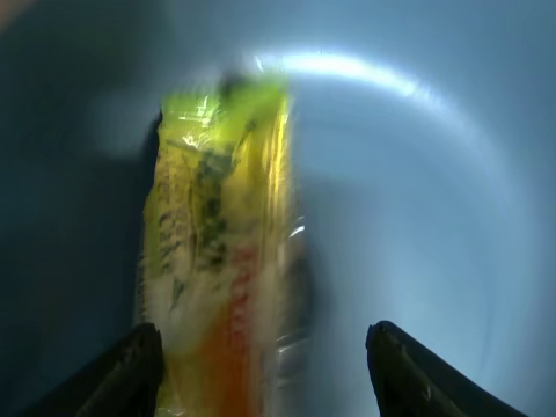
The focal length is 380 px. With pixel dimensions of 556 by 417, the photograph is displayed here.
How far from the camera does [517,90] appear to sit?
112 millimetres

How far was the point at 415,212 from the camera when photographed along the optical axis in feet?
0.421

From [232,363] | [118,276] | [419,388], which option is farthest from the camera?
[118,276]

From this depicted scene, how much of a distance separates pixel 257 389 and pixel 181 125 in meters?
0.075

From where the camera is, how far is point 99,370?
2.70 inches

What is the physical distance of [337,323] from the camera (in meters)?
0.120

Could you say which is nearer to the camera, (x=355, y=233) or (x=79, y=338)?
(x=79, y=338)

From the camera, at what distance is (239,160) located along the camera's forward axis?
0.356 feet

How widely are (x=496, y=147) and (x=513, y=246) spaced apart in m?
0.032

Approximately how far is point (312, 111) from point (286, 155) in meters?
0.024

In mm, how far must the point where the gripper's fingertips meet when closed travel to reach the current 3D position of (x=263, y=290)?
13

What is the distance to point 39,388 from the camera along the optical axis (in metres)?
0.098

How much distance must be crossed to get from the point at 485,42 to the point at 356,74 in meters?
0.037

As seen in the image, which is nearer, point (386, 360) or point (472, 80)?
point (386, 360)

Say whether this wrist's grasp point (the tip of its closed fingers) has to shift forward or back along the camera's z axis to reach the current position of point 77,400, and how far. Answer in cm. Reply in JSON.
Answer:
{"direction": "back", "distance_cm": 3.5}

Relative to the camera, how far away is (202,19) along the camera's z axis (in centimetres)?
10.7

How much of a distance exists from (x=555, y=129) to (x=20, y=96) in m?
0.146

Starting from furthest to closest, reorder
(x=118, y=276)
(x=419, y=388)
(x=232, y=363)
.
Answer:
(x=118, y=276)
(x=232, y=363)
(x=419, y=388)

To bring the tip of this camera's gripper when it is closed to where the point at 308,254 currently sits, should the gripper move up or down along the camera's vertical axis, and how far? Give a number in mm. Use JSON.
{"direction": "up", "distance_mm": 19}

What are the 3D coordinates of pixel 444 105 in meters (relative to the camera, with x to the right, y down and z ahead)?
(0.053, -0.033, 0.123)

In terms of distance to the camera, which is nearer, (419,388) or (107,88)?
(419,388)

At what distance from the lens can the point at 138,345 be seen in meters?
0.080

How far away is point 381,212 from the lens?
128 millimetres

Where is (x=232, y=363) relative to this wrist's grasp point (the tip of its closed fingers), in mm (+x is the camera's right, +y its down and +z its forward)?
(-6, 4, -4)

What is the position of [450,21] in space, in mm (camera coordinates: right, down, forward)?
(49, -53, 108)

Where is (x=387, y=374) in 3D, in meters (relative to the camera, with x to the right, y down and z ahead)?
(0.021, 0.033, 0.075)

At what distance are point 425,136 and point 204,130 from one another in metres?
0.072
